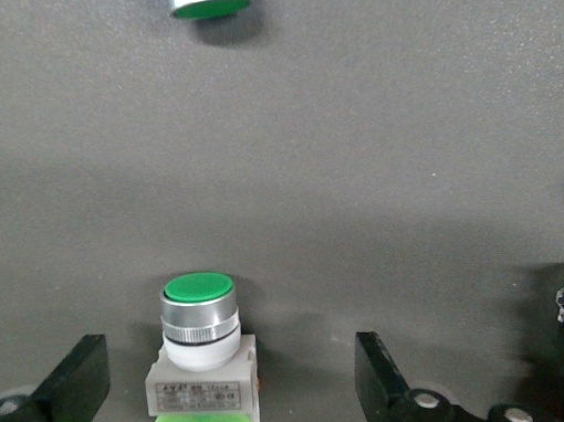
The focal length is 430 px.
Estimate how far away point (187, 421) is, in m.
0.150
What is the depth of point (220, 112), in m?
0.155
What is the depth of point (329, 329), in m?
0.169
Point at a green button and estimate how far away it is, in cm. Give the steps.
Pixel: (196, 286)
Endpoints: (165, 287), (232, 287)
Apparent size = 232 - 165 = 67 px
Real size ≈ 2.4 cm
Depth = focal length · real size / apparent size = 430 · 2.4 / 67 = 15.4 cm
